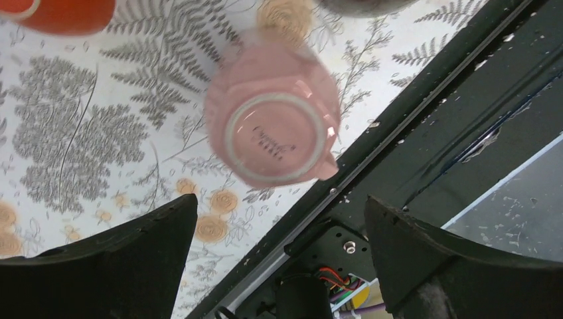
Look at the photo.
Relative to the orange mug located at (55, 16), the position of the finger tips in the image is lower.
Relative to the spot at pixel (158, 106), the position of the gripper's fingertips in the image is lower.
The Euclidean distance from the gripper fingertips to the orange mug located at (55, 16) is 0.165 m.
